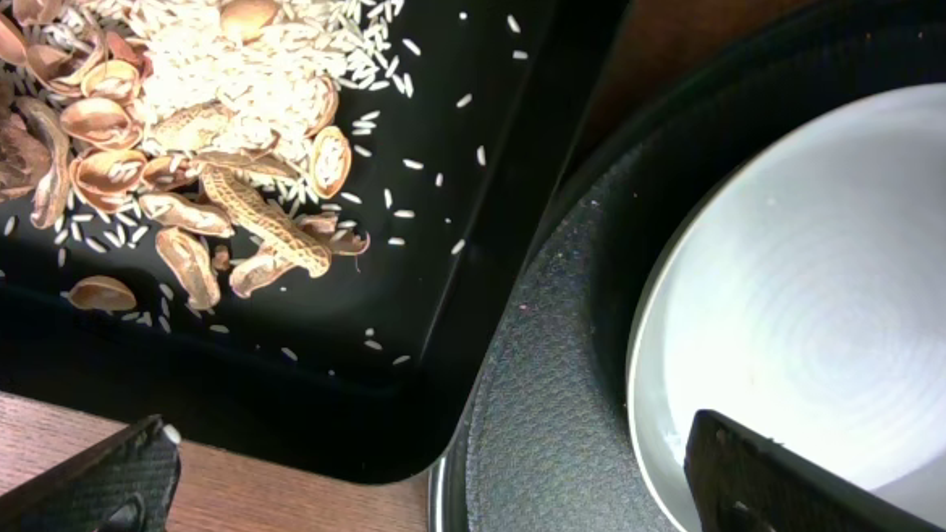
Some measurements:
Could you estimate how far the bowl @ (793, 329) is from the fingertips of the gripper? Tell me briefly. Straight-line range from the fingertips to the bowl: 17.3 centimeters.
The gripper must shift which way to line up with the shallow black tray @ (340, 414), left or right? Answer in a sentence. Horizontally, the shallow black tray @ (340, 414) is offset from the gripper to the left.
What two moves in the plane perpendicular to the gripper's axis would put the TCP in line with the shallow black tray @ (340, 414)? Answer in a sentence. It's 3.2 centimeters to the left and 5.5 centimeters down in the gripper's frame.
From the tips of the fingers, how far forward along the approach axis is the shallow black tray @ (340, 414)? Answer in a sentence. The gripper's remaining advance to be level with the shallow black tray @ (340, 414) is 6.7 centimeters.
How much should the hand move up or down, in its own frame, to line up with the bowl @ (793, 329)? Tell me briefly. It's 4.0 centimeters down.
